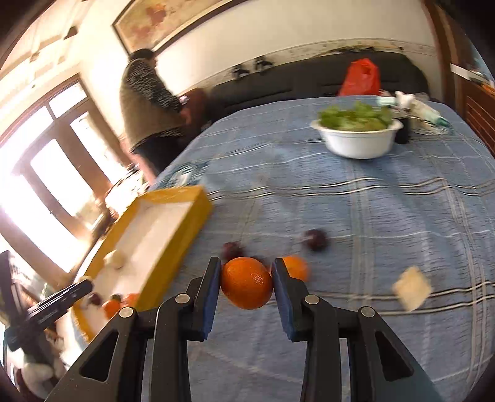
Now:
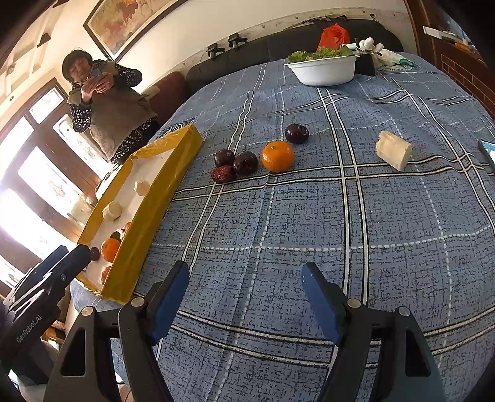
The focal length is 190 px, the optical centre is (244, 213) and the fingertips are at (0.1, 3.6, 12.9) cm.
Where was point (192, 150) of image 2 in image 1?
[199, 220]
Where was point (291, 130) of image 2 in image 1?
[308, 238]
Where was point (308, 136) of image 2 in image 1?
[327, 243]
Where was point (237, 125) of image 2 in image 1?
[249, 195]
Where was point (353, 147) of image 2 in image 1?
[372, 271]
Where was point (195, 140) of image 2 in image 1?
[204, 206]
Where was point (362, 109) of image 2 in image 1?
[392, 208]
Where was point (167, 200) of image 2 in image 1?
[170, 278]
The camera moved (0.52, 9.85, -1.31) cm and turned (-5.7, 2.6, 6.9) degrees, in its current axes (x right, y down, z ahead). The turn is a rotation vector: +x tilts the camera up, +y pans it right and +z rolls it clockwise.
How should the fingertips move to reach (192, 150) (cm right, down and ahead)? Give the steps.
Same point in image 1: (199, 220)
Lens distortion: too large to triangulate
Estimated depth ≈ 30.5 cm
Right of the camera ≈ -8.9 cm
Down from the camera ≈ -10.9 cm
Offset = (right, down, depth) − fingertips = (-8.9, -10.9, 30.5) − (0.1, 3.6, 12.9) = (-9.0, -14.5, 17.6) cm
Would closing now pinch that exact spot? no
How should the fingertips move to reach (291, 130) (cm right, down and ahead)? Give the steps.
Same point in image 1: (308, 238)
Lens distortion: too large to triangulate
Estimated depth ≈ 20.5 cm
Right of the camera ≈ 5.5 cm
Down from the camera ≈ -9.8 cm
Offset = (right, down, depth) − fingertips = (5.5, -9.8, 20.5) − (0.1, 3.6, 12.9) = (5.4, -13.4, 7.6) cm
Would closing now pinch that exact spot? no
